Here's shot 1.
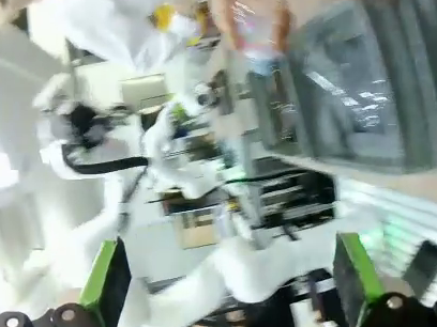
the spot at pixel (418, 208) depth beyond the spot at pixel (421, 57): 0.40 meters
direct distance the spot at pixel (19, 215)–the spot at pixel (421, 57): 3.28 meters
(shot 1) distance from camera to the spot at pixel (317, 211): 2.42 meters
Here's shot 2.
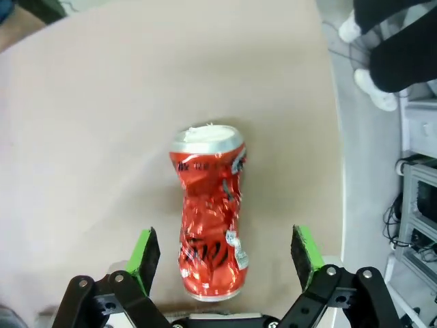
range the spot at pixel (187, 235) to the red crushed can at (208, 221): 0.02 meters
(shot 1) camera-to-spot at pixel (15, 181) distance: 3.03 meters
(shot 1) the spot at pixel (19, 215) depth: 2.96 meters
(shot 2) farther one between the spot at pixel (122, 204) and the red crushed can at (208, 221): The spot at pixel (122, 204)
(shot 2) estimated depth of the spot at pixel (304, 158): 0.20 meters
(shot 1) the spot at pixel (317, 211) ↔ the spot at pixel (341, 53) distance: 1.93 meters
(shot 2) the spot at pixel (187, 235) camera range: 0.17 meters
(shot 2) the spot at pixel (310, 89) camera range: 0.19 meters
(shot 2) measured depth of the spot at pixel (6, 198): 0.20 meters
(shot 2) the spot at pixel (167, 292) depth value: 0.22 meters
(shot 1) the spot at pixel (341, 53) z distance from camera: 0.61 meters
